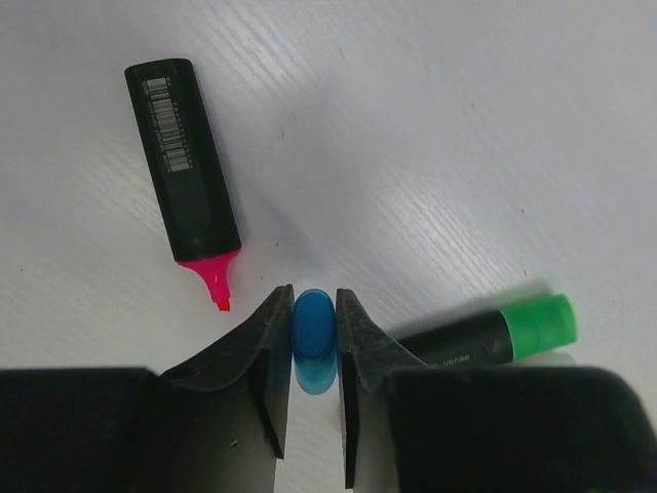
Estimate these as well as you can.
Input: how about the point at x=76, y=361, is it farther than 4.1 inches from the camera
Output: Yes
Input: What distance is the point at x=238, y=207 from the camera at?
Output: 6.6 inches
Input: Compute the depth of the point at x=280, y=417 in camera coordinates.
Output: 4.3 inches
